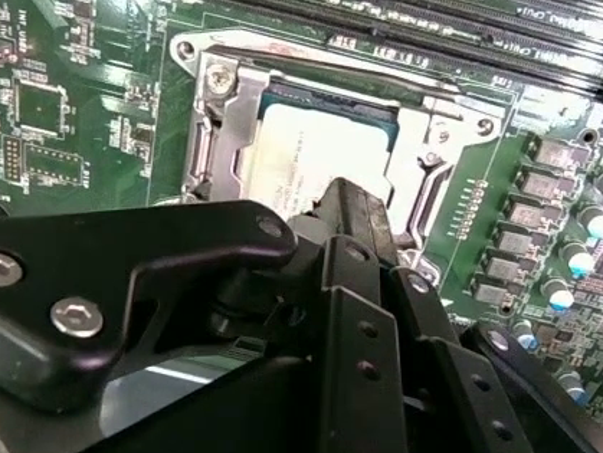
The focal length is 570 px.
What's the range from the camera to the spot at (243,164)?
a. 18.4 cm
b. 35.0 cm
a.

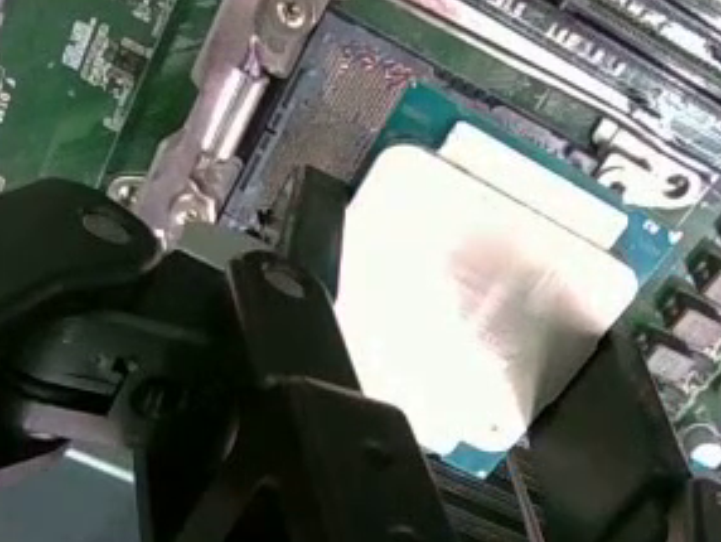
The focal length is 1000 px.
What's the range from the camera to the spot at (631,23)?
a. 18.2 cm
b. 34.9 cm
a.

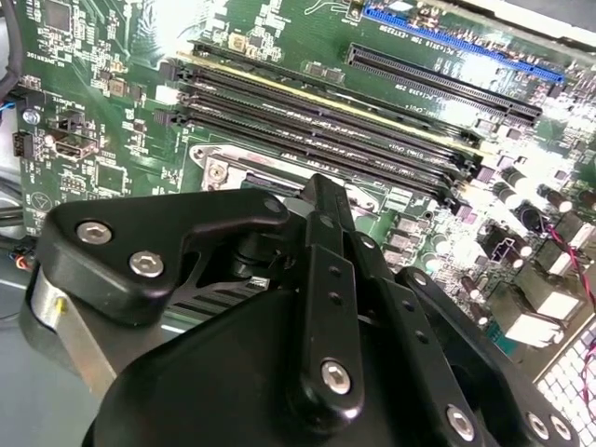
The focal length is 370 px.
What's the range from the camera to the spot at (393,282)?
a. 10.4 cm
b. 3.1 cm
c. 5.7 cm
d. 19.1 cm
a.

